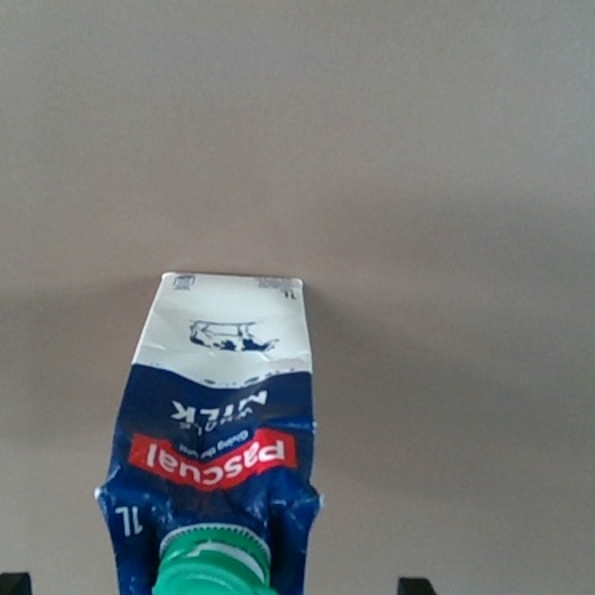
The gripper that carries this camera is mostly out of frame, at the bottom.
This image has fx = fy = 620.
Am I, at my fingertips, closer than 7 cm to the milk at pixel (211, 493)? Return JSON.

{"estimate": true}

